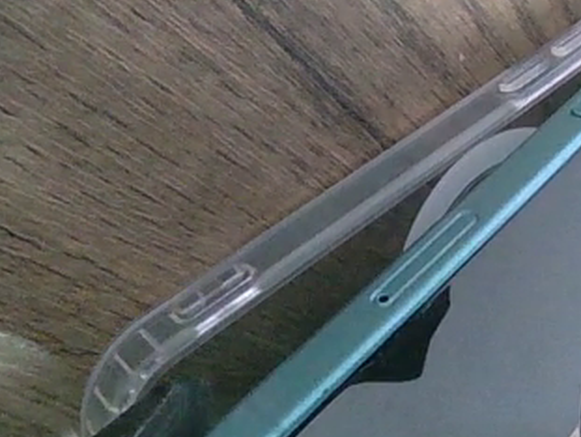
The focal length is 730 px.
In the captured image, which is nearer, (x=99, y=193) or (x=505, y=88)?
(x=99, y=193)

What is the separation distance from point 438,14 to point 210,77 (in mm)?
42

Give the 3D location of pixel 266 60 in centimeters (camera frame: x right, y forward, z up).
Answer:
(-0.3, 10.2, 2.2)

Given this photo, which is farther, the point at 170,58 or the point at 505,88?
the point at 505,88

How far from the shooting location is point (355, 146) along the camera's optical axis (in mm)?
115

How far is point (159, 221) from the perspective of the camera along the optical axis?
10.1 cm

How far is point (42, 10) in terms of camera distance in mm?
85

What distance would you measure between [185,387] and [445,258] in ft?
0.120

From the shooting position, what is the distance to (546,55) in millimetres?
129

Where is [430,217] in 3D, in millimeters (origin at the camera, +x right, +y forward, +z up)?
(22, 116, 0)

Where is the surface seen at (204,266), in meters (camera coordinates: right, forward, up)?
(-0.012, 0.106, -0.007)

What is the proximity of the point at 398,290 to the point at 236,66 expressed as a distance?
0.122 ft

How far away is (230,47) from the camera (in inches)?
3.89

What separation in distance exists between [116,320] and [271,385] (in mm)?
26

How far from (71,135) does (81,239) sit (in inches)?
0.52

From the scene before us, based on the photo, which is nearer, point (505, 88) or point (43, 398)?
point (43, 398)

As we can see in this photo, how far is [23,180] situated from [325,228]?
4.3 centimetres

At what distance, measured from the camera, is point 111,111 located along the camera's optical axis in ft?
0.305

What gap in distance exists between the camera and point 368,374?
0.301ft

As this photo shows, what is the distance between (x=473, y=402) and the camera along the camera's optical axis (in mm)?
117

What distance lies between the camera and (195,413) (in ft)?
0.321
